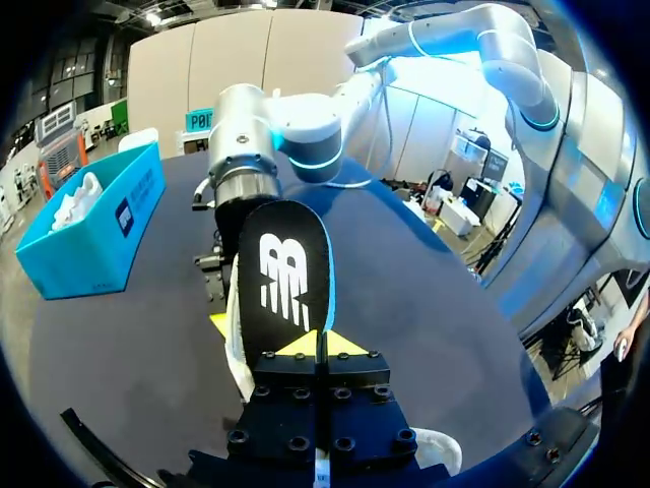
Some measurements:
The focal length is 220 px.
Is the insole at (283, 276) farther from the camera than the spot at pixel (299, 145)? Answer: No
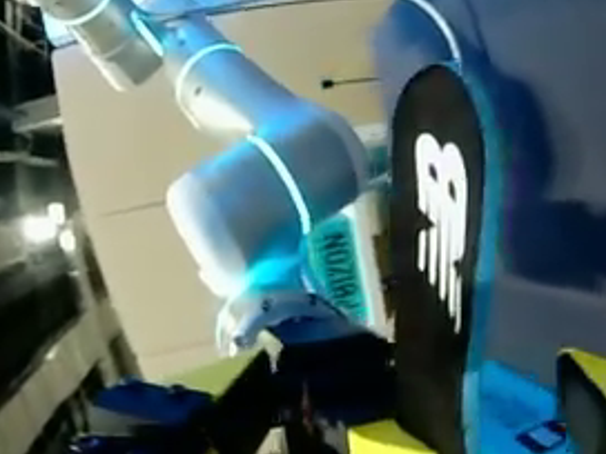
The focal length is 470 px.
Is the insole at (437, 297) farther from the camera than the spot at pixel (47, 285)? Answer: No
